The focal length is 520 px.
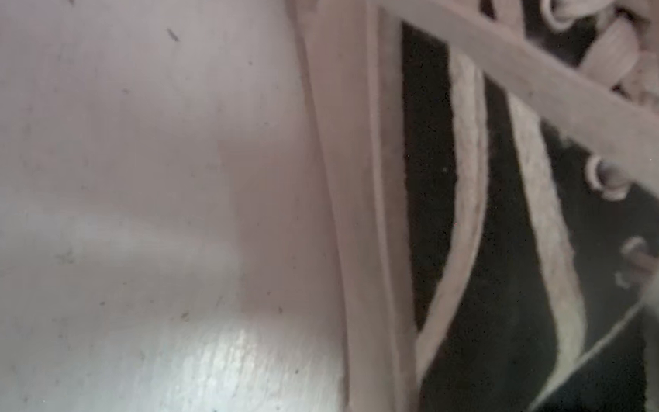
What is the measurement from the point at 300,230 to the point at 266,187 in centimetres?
1.3

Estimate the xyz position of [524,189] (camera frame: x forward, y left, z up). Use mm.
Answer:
(78, -31, 2)

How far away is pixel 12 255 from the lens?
0.10 m

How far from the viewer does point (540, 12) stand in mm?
76

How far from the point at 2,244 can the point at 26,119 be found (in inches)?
0.83

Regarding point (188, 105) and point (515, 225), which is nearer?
point (515, 225)

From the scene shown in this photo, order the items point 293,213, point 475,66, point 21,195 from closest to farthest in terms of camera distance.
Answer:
point 475,66, point 21,195, point 293,213

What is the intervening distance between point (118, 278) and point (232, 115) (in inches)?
1.47

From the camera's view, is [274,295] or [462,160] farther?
[274,295]

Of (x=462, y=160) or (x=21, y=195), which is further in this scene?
(x=21, y=195)

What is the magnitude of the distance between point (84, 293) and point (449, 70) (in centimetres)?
8.1

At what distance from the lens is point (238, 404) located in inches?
5.09

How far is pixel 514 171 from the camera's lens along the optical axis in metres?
0.08

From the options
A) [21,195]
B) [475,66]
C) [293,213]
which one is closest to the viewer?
[475,66]

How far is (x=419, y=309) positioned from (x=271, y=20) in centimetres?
6.4

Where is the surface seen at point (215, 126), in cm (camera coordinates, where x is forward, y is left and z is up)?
(11.3, 2.2, 1.5)

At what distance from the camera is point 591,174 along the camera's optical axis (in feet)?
0.25

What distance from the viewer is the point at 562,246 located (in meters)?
0.08

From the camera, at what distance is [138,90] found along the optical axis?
106mm

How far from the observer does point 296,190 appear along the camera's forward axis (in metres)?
0.12

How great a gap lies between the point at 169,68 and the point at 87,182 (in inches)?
0.97

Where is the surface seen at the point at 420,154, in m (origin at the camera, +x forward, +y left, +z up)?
(0.082, -0.015, 0.008)

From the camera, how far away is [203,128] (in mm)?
112
